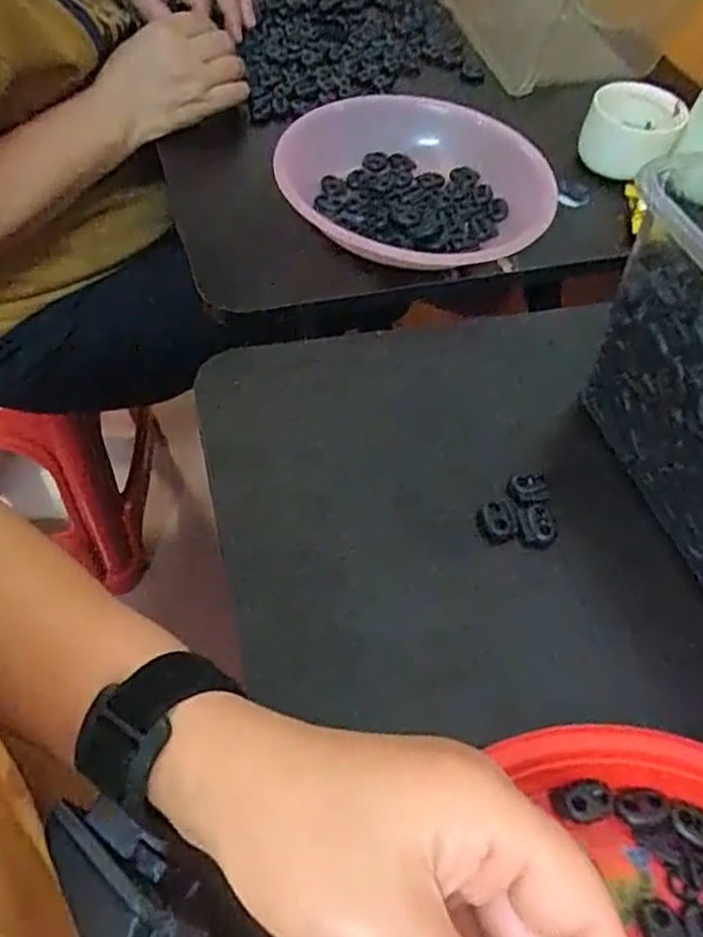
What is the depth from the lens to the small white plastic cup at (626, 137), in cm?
56.0
